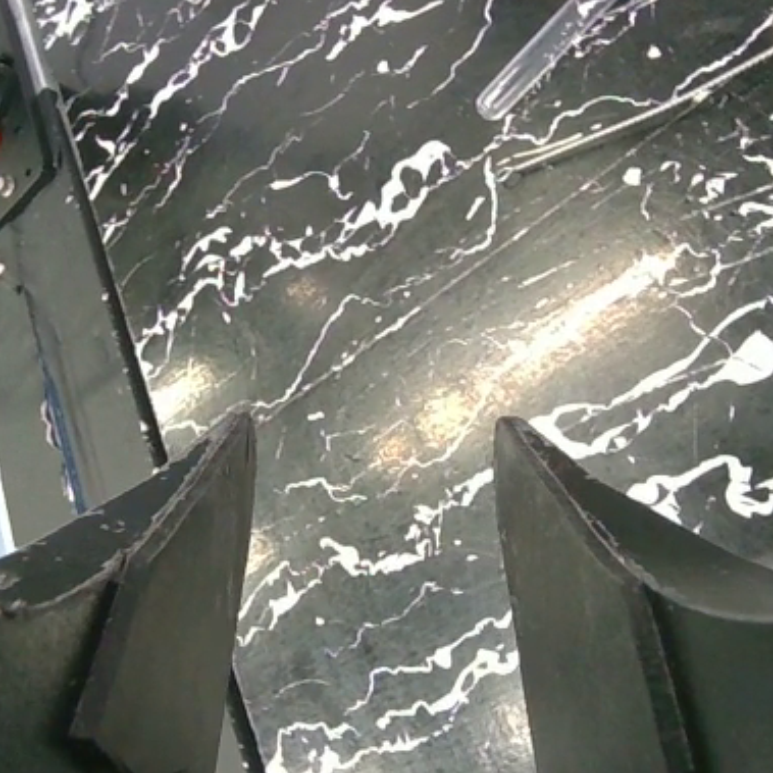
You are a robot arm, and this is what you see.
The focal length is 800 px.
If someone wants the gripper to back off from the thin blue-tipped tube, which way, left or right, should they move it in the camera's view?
left

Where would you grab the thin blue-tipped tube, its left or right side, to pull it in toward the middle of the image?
left

